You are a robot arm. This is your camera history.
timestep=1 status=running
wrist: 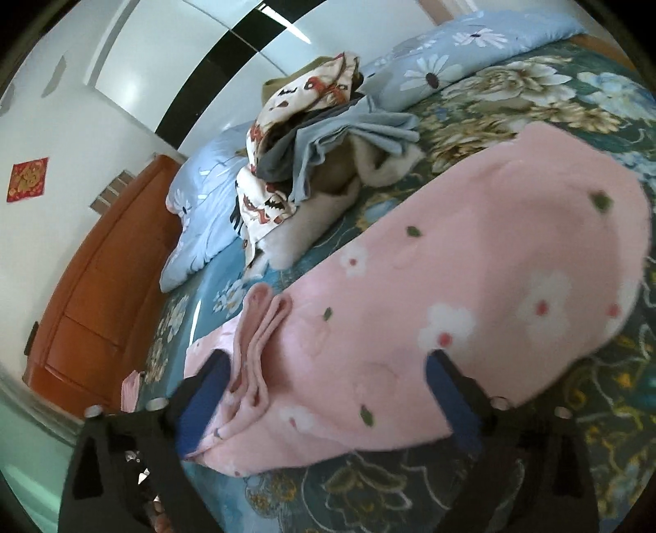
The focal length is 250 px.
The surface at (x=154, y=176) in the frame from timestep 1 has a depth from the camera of 130.0 centimeters.
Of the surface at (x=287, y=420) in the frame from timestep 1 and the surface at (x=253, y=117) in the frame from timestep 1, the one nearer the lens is the surface at (x=287, y=420) in the frame from timestep 1.
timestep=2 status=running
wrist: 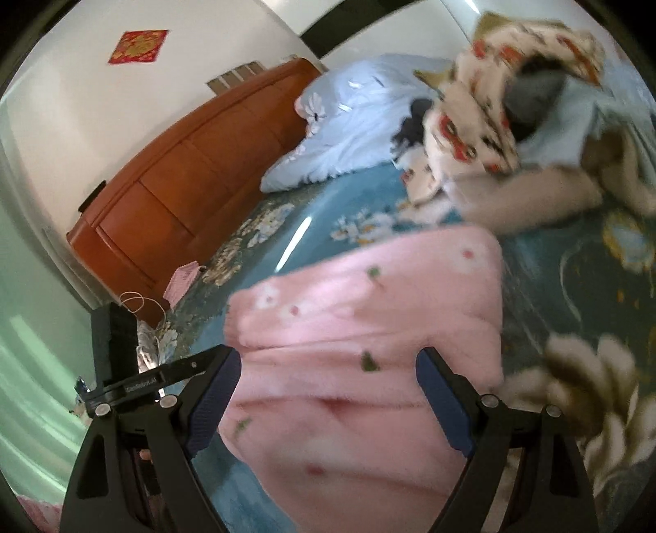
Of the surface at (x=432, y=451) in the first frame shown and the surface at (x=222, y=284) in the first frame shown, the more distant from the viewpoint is the surface at (x=222, y=284) in the first frame shown.
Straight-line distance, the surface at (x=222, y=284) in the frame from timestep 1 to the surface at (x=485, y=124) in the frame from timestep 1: 67.2 centimeters.
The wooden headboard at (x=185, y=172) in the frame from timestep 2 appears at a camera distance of 89.6 centimeters.
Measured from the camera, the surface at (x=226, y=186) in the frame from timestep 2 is 101.6 centimeters away.
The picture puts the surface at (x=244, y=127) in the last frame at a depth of 102.9 centimeters.
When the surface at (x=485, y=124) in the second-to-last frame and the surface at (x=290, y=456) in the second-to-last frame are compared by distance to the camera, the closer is the surface at (x=290, y=456) in the second-to-last frame.
